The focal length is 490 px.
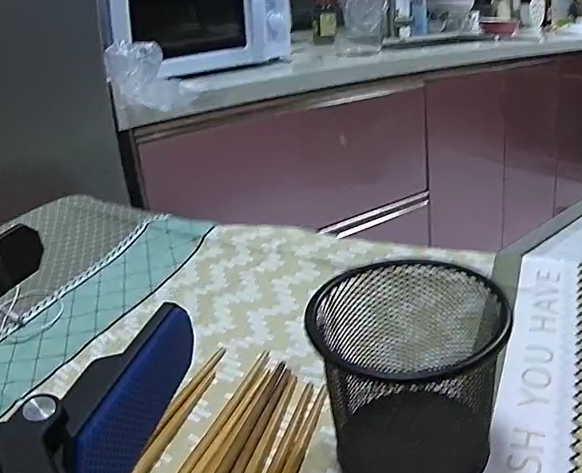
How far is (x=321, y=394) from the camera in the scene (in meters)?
0.304

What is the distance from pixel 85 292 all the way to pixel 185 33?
77.1 cm

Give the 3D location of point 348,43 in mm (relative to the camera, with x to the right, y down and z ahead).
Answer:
(160, -576, 1386)

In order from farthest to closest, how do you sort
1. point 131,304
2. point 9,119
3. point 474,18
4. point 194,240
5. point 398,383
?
point 474,18 > point 9,119 > point 194,240 > point 131,304 > point 398,383

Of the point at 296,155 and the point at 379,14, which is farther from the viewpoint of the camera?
the point at 379,14

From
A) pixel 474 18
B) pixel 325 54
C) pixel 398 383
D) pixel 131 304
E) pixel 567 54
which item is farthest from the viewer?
pixel 474 18

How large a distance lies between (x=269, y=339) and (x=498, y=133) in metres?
1.259

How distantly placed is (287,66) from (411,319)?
96.1 centimetres

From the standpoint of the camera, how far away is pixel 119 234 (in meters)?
0.534

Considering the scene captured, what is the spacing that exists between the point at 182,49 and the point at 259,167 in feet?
1.096

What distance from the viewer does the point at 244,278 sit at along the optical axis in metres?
0.432

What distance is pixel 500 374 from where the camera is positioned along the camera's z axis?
28.5cm

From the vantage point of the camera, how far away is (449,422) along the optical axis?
0.616 feet

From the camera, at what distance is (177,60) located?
1030mm

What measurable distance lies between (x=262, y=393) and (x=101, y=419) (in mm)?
239

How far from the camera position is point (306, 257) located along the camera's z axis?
438mm

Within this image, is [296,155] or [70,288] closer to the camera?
[70,288]

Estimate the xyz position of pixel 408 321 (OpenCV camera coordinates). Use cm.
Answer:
(5.7, 4.3, 23.6)

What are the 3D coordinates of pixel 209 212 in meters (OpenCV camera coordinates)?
(-0.166, -0.044, 0.984)

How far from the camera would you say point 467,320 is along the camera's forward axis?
0.223 meters

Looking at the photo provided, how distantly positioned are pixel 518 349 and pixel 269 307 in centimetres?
19.5

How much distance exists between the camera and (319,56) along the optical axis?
1.229 metres

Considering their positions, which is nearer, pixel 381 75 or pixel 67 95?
pixel 67 95
